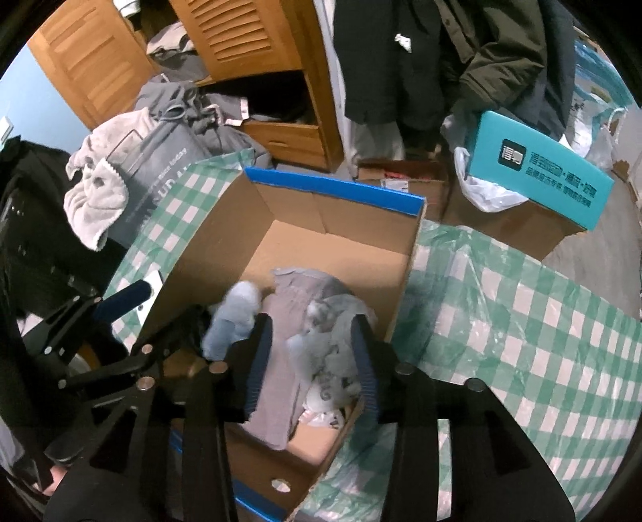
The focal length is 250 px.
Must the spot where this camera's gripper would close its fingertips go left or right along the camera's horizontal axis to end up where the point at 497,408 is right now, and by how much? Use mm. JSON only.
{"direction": "right", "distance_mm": 58}

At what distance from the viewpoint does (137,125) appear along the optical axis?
51.0 cm

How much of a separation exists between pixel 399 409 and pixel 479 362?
0.782ft

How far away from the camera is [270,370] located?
22.5 cm

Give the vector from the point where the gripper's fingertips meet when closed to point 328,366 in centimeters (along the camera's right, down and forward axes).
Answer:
(1.5, 5.8, 7.6)

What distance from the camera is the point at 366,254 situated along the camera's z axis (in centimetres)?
31.5

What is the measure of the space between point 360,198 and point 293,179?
0.255 feet

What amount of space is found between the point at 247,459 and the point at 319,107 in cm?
80.6

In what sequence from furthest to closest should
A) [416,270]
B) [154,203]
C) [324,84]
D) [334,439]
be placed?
[324,84]
[154,203]
[416,270]
[334,439]

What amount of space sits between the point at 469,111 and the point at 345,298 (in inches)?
15.31

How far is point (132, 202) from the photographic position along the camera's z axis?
0.452 m

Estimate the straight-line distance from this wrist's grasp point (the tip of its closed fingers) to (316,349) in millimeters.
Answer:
96

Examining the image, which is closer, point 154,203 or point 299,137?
point 154,203

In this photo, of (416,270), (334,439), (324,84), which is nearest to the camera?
(334,439)

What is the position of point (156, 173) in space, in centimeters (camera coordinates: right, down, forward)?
(-36.3, -20.3, 47.5)

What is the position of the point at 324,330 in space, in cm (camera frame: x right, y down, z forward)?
(1.3, 6.4, 21.9)

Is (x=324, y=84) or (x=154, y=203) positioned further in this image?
(x=324, y=84)

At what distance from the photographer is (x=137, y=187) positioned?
1.472 ft

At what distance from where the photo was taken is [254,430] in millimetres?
222

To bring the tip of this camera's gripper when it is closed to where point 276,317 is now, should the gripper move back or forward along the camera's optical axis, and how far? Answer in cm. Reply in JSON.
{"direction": "forward", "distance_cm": 10.7}

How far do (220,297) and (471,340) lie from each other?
32.4cm

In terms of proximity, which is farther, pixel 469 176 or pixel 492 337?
pixel 469 176

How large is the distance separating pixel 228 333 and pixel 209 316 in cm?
5.2

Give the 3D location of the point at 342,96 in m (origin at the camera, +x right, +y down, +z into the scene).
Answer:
(0.077, -0.403, 0.514)

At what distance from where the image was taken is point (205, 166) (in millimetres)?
489

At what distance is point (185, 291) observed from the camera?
0.265 m

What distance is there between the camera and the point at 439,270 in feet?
0.880
